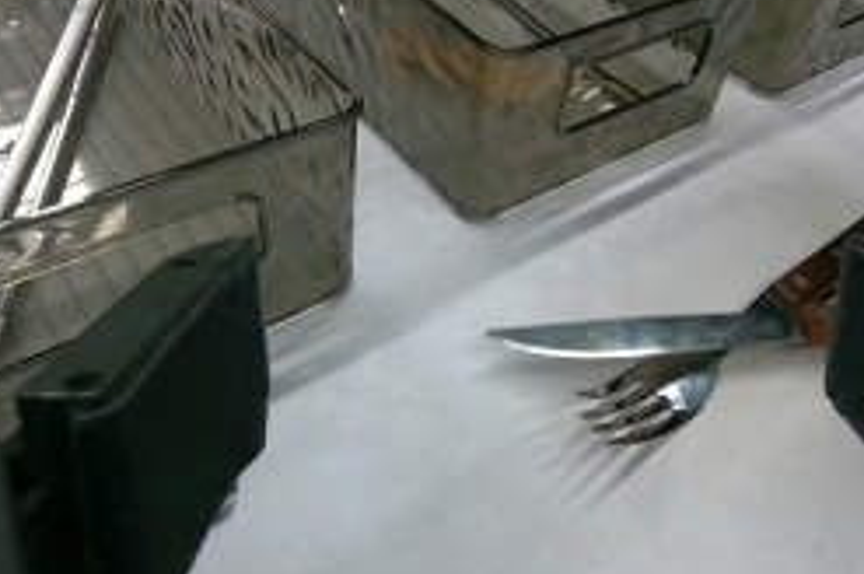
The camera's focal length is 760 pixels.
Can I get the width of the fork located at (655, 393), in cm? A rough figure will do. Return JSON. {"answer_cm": 2}
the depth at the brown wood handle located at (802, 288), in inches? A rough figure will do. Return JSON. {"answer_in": 11}
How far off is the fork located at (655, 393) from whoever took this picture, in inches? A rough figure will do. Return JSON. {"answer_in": 10}
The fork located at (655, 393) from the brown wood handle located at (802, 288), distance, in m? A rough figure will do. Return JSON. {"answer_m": 0.07}
